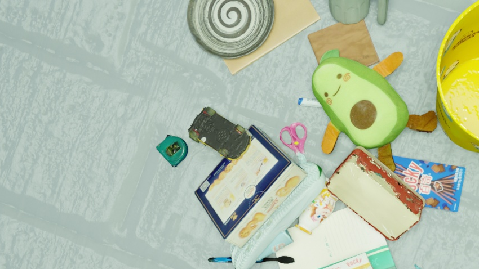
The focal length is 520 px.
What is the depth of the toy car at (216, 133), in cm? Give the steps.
Endpoints: (194, 118), (245, 150)
Actual size ≈ 11.5 cm
Size in the image = sqrt((245 - 194)^2 + (150 - 118)^2) = 60 px
Distance from the camera = focal length * actual size / size in the image = 520 * 11.5 / 60 = 99.7 cm
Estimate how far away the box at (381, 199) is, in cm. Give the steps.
Endpoints: (340, 163), (413, 225)
Actual size ≈ 17.1 cm
Size in the image = sqrt((413 - 340)^2 + (225 - 163)^2) = 96 px
Distance from the camera = focal length * actual size / size in the image = 520 * 17.1 / 96 = 92.6 cm
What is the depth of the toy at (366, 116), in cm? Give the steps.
Endpoints: (325, 113), (435, 113)
Actual size ≈ 19.9 cm
Size in the image = 435 - 325 = 110 px
Distance from the camera = focal length * actual size / size in the image = 520 * 19.9 / 110 = 94.1 cm
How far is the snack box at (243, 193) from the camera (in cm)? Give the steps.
Endpoints: (279, 148), (212, 222)
Actual size ≈ 18.4 cm
Size in the image = sqrt((279 - 212)^2 + (222 - 148)^2) = 100 px
Distance from the camera = focal length * actual size / size in the image = 520 * 18.4 / 100 = 95.7 cm
